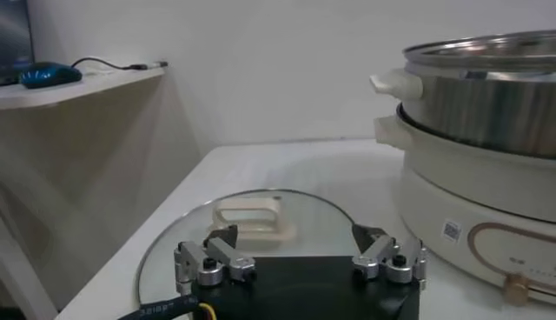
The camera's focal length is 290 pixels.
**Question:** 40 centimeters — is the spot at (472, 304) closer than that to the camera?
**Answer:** yep

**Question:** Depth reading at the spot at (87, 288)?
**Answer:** 34.0 centimeters

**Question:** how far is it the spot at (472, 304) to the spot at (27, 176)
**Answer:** 112.0 centimeters

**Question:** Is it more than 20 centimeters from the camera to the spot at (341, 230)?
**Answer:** yep

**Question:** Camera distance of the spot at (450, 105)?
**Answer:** 25.4 centimeters

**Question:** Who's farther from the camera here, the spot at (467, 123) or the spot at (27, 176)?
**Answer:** the spot at (27, 176)

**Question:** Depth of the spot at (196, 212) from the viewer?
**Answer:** 46.1 centimeters

